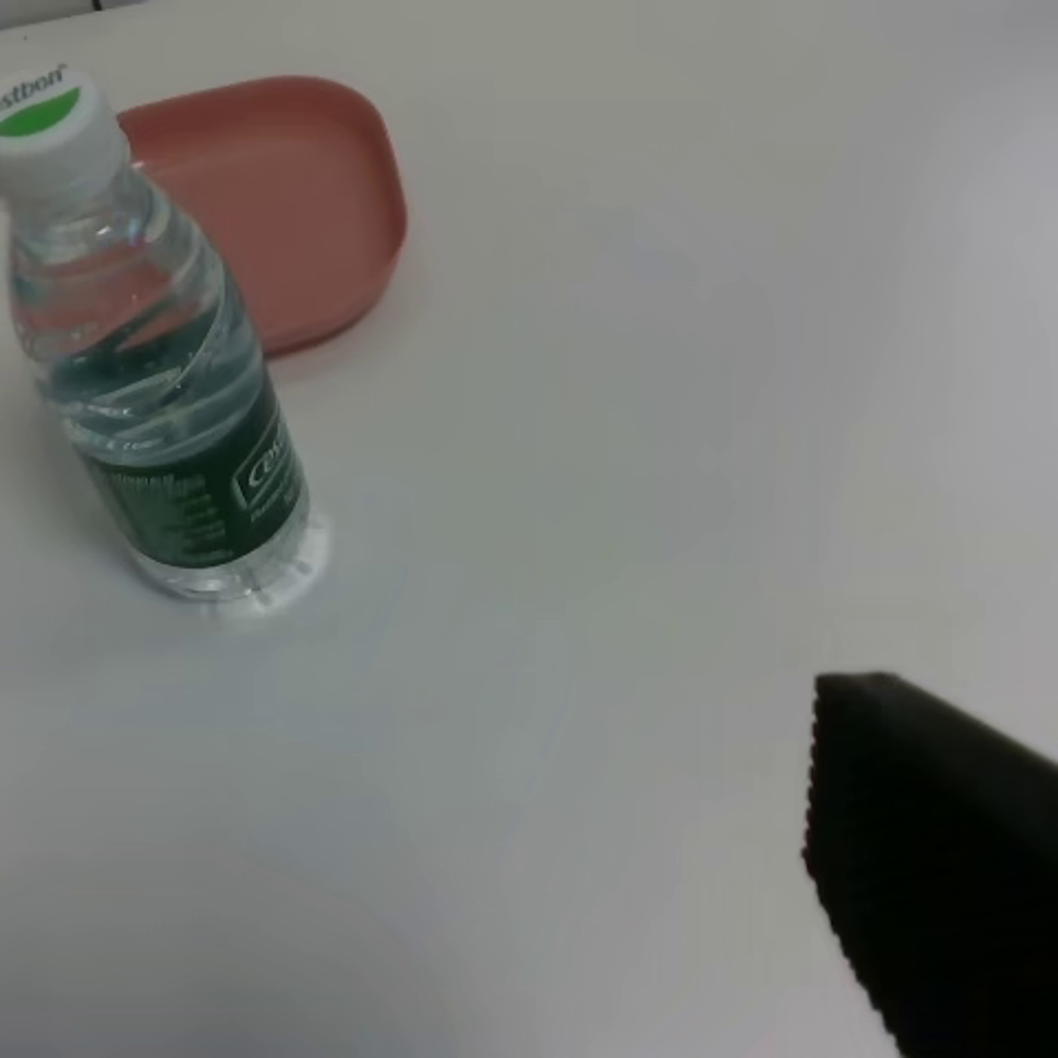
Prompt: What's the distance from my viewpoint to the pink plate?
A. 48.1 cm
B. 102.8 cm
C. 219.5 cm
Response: A

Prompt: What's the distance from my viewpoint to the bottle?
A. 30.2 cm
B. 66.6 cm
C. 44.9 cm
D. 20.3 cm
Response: A

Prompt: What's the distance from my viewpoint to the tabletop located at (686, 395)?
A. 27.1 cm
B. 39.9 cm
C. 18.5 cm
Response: B

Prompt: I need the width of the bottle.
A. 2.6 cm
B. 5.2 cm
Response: B

